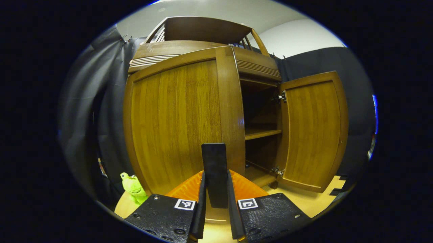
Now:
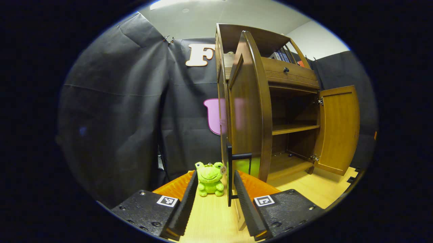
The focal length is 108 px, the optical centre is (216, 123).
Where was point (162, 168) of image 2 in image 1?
[105, 175]
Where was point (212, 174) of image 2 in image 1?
[135, 188]
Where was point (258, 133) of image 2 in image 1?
moved
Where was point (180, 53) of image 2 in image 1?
[129, 52]
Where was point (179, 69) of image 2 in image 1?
[123, 68]
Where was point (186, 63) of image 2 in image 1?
[130, 62]
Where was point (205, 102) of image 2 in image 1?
hidden
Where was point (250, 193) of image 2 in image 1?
on the gripper
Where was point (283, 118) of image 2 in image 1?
hidden
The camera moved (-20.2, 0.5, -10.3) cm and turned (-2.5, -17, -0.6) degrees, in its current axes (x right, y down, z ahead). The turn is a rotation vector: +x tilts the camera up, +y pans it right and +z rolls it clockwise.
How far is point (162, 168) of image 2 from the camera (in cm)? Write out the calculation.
In image 1: (105, 175)
Lens distortion: too large to triangulate
Depth ≈ 59.1 cm
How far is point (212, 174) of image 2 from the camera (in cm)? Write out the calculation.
In image 1: (135, 188)
Lens distortion: too large to triangulate
Depth ≈ 42.9 cm
